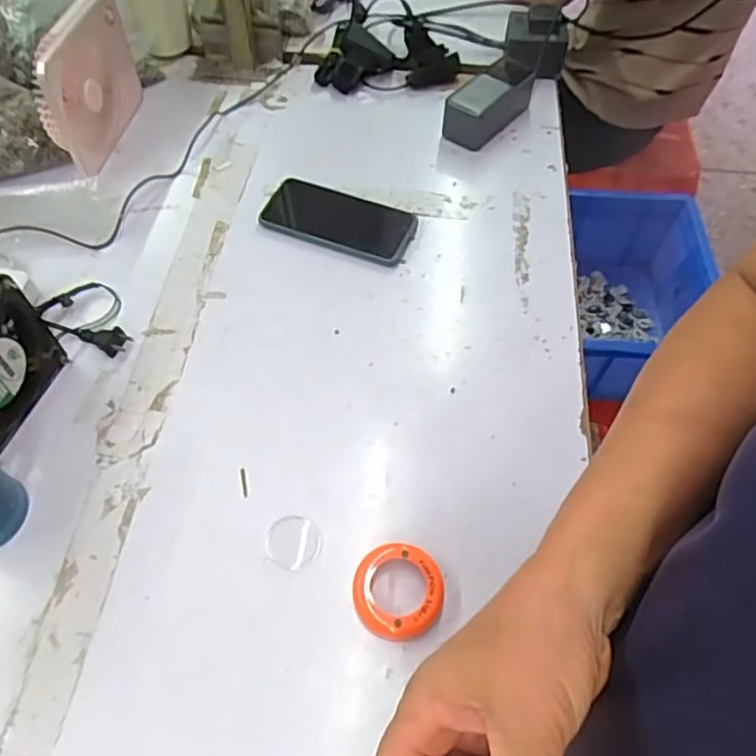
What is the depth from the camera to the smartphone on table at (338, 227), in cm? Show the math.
Edge pixels: (269, 200), (410, 242)
Real span across the line of sight ≈ 15.7 cm
Span in pixels = √((410 - 269)² + (242 - 200)²) = 147 px
Focal length ≈ 610 px
Distance from the camera = focal length · real span / span in pixels = 610 · 15.7 / 147 = 65.1 cm
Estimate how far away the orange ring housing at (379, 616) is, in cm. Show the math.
Edge pixels: (397, 542), (397, 641)
Real span across the line of sight ≈ 7.3 cm
Span in pixels = 641 - 542 = 99 px
Distance from the camera = focal length · real span / span in pixels = 610 · 7.3 / 99 = 45.0 cm
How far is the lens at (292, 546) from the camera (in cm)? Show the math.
Edge pixels: (265, 543), (321, 543)
Real span across the line of sight ≈ 4.4 cm
Span in pixels = 321 - 265 = 56 px
Distance from the camera = focal length · real span / span in pixels = 610 · 4.4 / 56 = 47.9 cm
